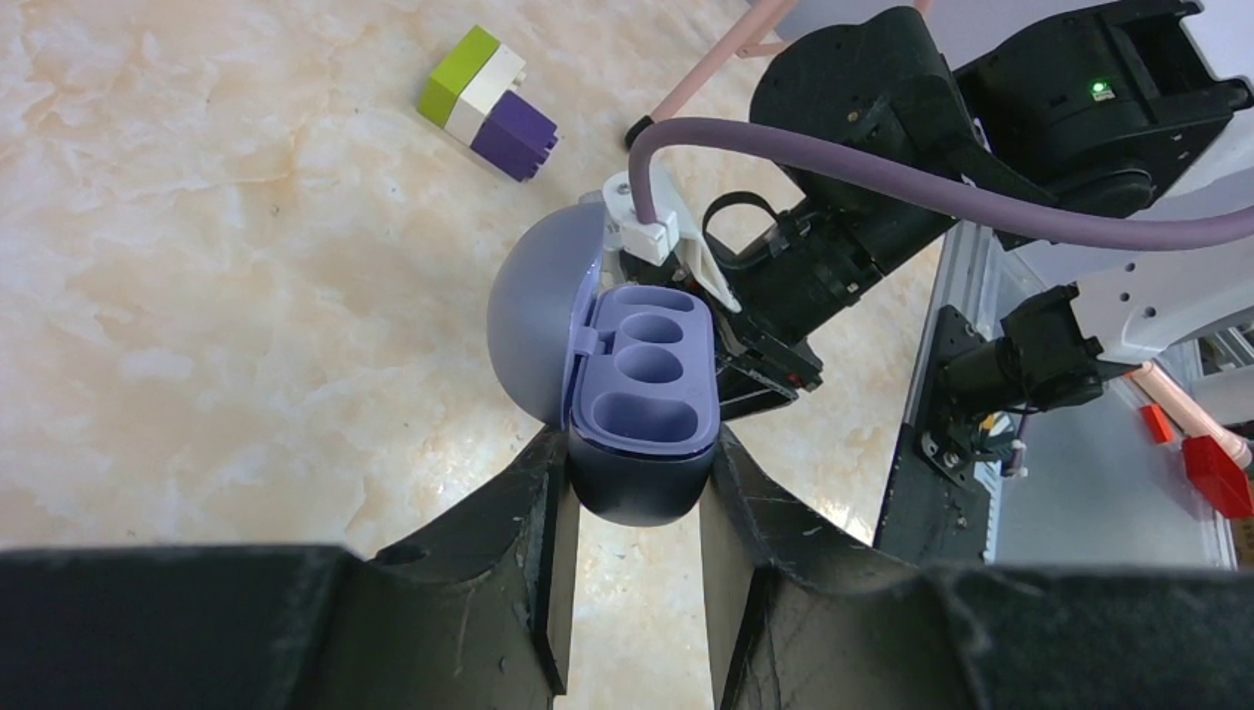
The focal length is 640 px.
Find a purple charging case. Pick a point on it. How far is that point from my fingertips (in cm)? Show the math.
Where the fingertips would meet: at (637, 438), depth ≈ 14.9 cm
Purple charging case: at (602, 361), depth ≈ 11.8 cm
Ahead = object depth − fingertip depth = 11.8 − 14.9 = -3.1 cm
Right of the fingertips ≈ -0.6 cm
Down from the fingertips ≈ -1.8 cm
Distance = √(ahead² + right² + down²) = √((-3.1)² + (-0.6)² + (-1.8)²) = 3.6 cm
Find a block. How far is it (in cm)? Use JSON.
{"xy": [499, 74], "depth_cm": 40.4}
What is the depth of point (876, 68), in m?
0.23
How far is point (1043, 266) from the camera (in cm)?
81.1
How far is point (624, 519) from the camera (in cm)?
11.5
